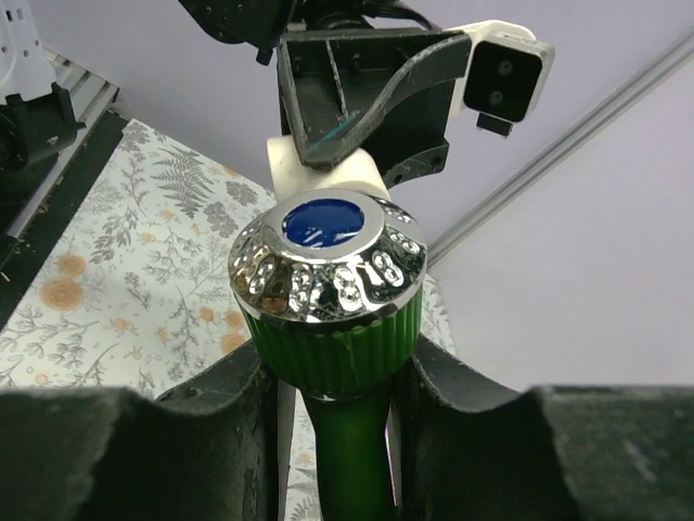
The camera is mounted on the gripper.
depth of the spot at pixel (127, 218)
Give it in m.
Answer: Roughly 0.562m from the viewpoint.
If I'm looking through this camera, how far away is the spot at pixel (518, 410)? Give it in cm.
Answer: Roughly 3.4cm.
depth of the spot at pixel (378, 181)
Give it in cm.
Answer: 17.5cm.
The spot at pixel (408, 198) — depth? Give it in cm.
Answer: It's 91.4cm away.
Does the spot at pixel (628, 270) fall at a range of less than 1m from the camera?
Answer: yes
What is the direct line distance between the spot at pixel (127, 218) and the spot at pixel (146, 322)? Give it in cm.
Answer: It's about 15.7cm.
